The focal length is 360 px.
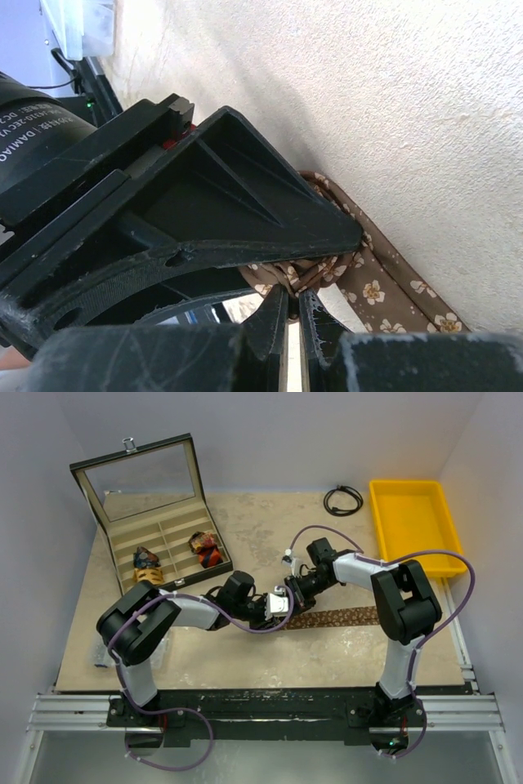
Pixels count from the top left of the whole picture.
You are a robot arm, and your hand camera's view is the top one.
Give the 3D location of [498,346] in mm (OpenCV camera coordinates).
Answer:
(22, 14, 30)

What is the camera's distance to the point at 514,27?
0.297 ft

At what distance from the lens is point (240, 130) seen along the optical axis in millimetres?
146

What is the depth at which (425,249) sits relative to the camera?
0.132 metres

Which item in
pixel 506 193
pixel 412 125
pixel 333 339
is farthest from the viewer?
pixel 412 125

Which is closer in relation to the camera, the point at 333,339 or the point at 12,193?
the point at 333,339

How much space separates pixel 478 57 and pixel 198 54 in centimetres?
18.8

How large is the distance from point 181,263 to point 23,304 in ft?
0.137

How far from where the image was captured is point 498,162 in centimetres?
10.2

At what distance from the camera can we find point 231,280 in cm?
16.3

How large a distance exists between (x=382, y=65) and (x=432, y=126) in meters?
0.030

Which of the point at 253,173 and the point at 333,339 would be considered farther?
the point at 253,173

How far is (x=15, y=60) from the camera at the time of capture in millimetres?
683

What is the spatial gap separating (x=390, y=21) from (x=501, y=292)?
0.335ft

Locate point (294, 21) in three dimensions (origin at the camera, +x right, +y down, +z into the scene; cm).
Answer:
(1.5, -8.0, 16.2)

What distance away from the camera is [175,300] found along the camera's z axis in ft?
0.498

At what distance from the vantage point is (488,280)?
114 millimetres
